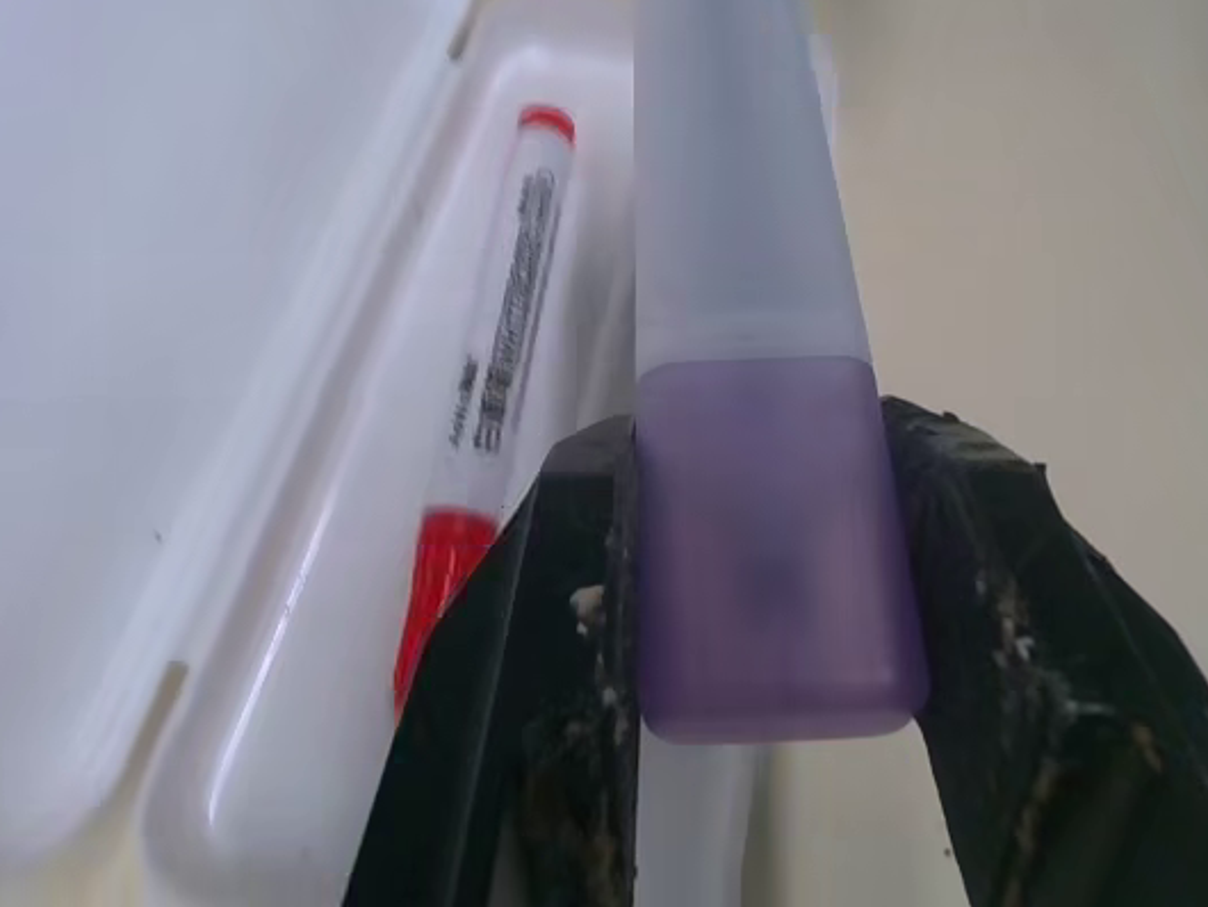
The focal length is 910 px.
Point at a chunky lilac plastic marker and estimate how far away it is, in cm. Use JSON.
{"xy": [780, 625], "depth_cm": 7.6}
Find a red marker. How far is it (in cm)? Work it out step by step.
Pixel: (466, 500)
Edge pixels: (454, 406), (516, 420)
Size in pixels = sqrt((516 - 454)^2 + (420 - 406)^2) = 64 px
Real size: about 1.2 cm
Depth = focal length * real size / size in pixels = 910 * 1.2 / 64 = 17.1 cm
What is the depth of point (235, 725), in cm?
14.2
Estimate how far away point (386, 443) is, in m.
0.165
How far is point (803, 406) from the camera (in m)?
0.089
